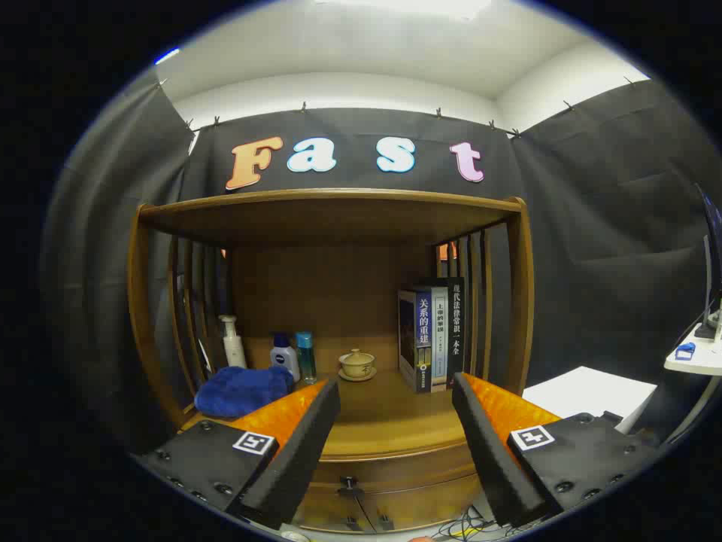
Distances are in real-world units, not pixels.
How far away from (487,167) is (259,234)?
134.2 centimetres

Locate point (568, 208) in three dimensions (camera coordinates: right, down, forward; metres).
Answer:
(1.059, -0.403, 0.908)

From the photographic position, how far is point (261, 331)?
0.59 m

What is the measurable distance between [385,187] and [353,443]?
117.0cm

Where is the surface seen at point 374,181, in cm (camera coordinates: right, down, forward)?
(5.7, -51.6, 115.8)

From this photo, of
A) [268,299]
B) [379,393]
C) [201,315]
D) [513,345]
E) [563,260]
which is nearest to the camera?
[513,345]

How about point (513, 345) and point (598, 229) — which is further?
point (598, 229)

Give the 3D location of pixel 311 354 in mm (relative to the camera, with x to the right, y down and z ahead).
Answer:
(-118, 218, 529)

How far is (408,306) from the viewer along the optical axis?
51.1 cm

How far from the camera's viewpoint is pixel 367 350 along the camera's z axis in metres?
0.61

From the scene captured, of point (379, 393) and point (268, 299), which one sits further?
point (268, 299)

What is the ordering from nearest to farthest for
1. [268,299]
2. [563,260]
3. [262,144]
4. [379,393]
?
[379,393] < [268,299] < [563,260] < [262,144]

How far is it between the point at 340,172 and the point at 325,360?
100.4 centimetres

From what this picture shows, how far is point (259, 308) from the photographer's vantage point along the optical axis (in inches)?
23.55

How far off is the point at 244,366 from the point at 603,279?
4.592 feet

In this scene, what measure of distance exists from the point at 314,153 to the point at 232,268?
2.997 feet

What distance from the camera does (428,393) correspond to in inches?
17.44

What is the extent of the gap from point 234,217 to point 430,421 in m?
0.48

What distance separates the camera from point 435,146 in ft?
3.91

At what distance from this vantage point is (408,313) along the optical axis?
51.1 cm

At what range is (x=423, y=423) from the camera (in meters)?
0.33

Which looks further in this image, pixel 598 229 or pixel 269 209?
pixel 598 229

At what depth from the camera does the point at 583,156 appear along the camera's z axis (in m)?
0.77
